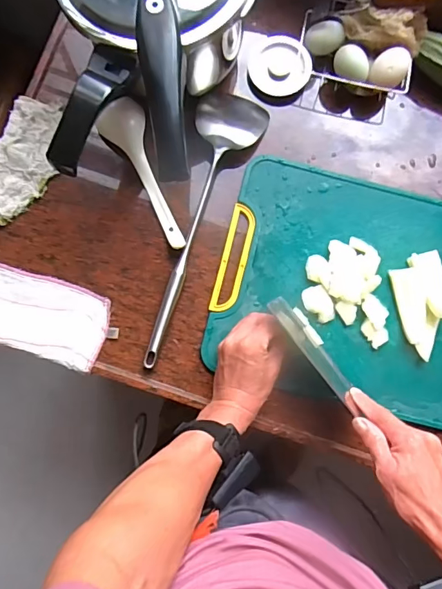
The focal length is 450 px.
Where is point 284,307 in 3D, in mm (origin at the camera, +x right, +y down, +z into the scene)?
(78, 16, 559)

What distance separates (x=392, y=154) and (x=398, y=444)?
1.272ft

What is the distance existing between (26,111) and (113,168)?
0.139m

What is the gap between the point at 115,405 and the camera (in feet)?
4.179

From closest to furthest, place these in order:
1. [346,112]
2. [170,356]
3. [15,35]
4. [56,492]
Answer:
[170,356]
[346,112]
[15,35]
[56,492]

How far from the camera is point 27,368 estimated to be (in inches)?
51.66

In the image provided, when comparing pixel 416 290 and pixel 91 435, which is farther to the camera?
pixel 91 435

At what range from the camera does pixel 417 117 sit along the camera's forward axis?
0.636 metres

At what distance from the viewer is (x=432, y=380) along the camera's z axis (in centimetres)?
58.3

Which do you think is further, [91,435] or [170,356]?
[91,435]

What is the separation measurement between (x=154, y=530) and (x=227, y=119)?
0.503m

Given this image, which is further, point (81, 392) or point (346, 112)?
point (81, 392)

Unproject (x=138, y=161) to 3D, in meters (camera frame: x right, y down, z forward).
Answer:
(-0.108, -0.173, 0.591)

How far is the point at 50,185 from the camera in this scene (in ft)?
1.973

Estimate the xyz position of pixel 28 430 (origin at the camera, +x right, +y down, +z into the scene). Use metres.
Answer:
(-0.550, 0.388, 1.298)

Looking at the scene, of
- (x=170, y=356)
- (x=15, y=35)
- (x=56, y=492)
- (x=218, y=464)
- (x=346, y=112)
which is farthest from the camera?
(x=56, y=492)

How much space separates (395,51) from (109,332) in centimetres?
51.7

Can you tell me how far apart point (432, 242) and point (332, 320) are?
0.566 feet

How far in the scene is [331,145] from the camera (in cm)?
62.3

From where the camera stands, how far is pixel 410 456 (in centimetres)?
44.4

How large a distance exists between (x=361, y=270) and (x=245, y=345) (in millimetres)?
198

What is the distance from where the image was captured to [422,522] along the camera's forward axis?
424 millimetres

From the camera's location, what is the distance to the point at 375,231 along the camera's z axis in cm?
61.0
